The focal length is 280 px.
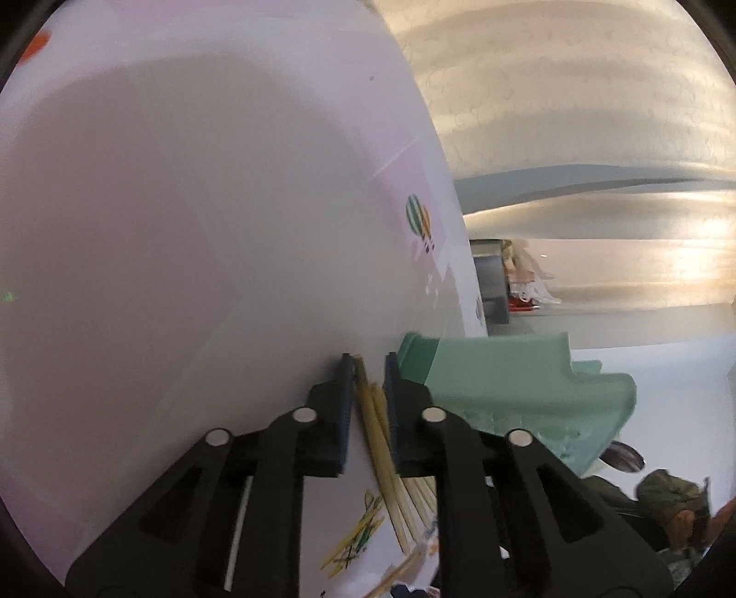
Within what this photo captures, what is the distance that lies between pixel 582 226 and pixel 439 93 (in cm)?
90.2

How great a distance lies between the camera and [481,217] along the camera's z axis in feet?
4.130

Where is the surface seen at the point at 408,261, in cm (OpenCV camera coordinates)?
(2.9, -2.2, 20.0)

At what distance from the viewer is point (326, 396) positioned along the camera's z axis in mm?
88

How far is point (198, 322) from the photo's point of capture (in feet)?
0.233

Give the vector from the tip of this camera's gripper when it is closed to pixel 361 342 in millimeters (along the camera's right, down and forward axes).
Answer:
(-3, -9, 12)

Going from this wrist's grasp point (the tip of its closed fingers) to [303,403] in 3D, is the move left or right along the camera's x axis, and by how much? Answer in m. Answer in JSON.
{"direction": "left", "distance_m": 0.025}

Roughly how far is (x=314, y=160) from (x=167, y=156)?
0.228ft

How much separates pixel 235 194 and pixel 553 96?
123.6cm

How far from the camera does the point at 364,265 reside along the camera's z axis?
5.90 inches

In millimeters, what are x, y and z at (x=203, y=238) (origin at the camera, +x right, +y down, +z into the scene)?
(-50, -16, 74)

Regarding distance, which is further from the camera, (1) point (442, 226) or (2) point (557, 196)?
(2) point (557, 196)

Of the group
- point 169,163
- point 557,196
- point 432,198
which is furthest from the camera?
point 557,196

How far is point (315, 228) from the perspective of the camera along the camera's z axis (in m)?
0.117

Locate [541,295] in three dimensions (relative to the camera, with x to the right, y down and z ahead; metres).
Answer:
(1.034, 0.021, 1.454)

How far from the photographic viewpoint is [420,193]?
0.229 metres

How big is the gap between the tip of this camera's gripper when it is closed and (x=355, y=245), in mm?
60

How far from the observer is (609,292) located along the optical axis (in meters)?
1.275

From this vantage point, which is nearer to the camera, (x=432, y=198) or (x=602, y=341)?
(x=432, y=198)

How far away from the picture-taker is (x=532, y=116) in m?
0.822

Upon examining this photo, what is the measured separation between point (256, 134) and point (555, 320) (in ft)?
6.355

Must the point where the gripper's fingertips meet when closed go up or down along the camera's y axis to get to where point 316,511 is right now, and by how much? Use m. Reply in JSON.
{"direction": "down", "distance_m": 0.065}

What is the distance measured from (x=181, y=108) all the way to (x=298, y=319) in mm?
89

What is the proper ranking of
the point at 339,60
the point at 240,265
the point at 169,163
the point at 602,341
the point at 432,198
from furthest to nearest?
1. the point at 602,341
2. the point at 432,198
3. the point at 339,60
4. the point at 240,265
5. the point at 169,163

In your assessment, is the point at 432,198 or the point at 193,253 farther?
the point at 432,198

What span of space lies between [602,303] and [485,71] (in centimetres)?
150.4

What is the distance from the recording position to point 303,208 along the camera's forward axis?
111 millimetres
